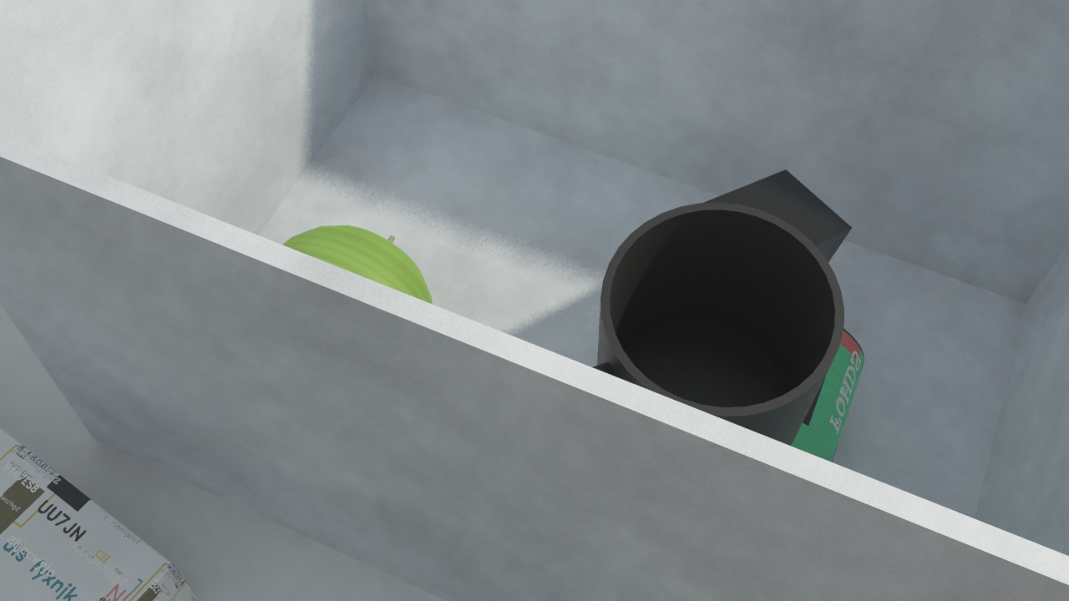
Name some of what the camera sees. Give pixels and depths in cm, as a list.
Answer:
- mug [722, 315]: 44.3 cm

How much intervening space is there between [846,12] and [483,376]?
26.5 centimetres

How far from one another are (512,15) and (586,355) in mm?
171

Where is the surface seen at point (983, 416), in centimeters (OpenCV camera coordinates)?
(20.9, 5.4, 51.6)

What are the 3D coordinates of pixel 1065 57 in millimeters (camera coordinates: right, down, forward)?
(209, -96, 436)

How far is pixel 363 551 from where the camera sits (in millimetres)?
460

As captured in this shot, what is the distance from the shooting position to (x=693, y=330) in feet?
1.481

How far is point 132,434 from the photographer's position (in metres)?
0.468

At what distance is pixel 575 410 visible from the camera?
0.282 m

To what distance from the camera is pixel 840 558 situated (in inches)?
11.20

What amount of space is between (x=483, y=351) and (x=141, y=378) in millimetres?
184

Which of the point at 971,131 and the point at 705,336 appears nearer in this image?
the point at 705,336

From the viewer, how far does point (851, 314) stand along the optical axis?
54.6cm

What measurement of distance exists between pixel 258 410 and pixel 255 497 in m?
0.099

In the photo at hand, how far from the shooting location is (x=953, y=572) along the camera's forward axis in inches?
10.44

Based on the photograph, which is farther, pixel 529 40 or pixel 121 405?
pixel 529 40

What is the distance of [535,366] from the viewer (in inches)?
10.84

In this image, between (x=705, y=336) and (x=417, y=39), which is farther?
(x=417, y=39)
